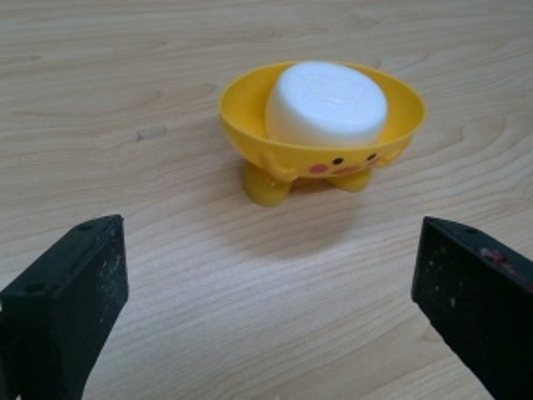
The vector from the round white soap-like puck located at <326, 103> to the yellow bowl located at <281, 161> has a length of 39 millimeters.
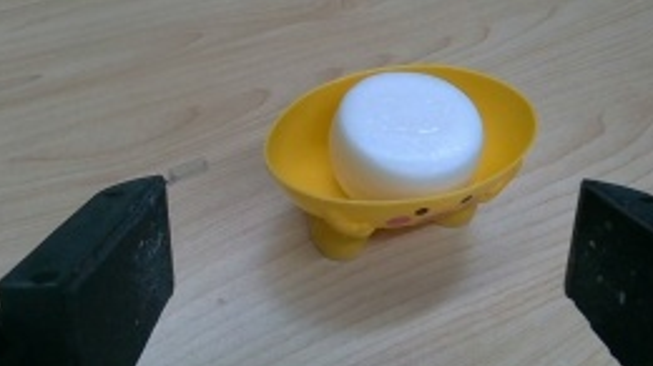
The vector from the round white soap-like puck located at <408, 126> to the yellow bowl located at <347, 219> has a length of 47 millimeters.
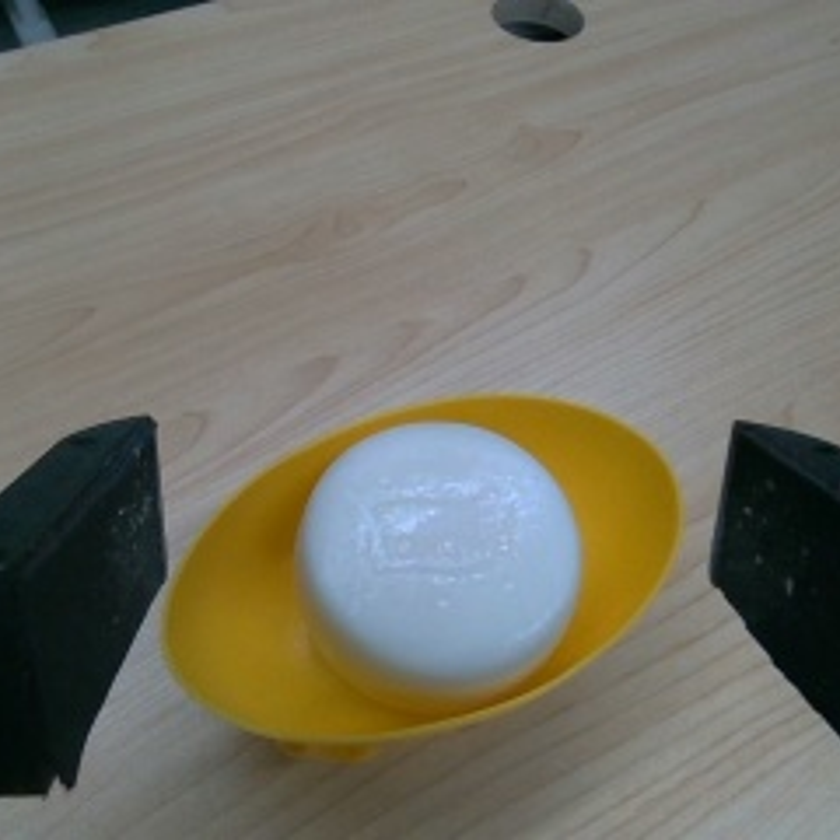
The vector from the yellow bowl located at <246, 666> to the round white soap-like puck located at <439, 540> has a length of 54 millimeters.
